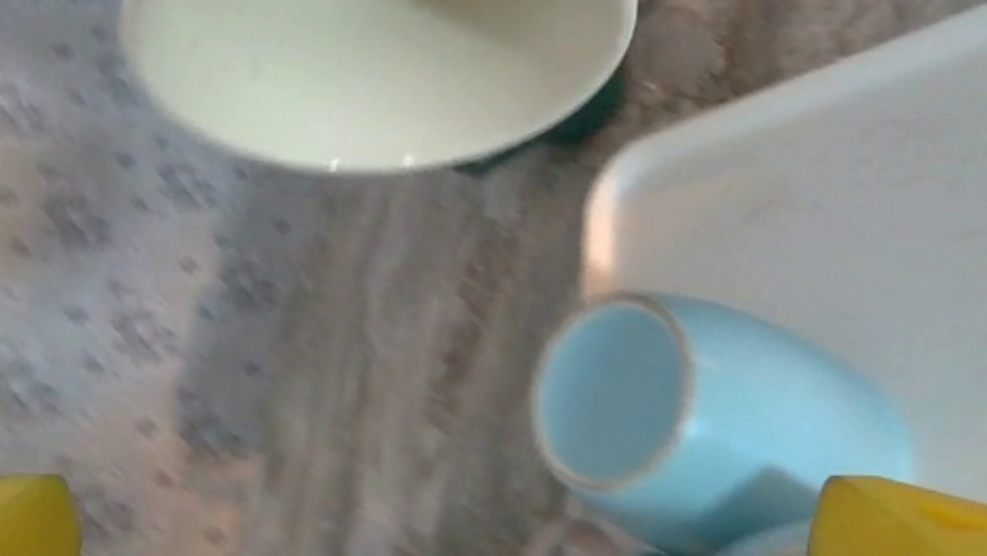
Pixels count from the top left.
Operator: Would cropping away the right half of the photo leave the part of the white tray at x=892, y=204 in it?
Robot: no
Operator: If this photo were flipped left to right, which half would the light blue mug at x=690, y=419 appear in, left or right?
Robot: left
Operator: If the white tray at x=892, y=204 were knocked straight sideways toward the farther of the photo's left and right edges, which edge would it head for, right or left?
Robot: left
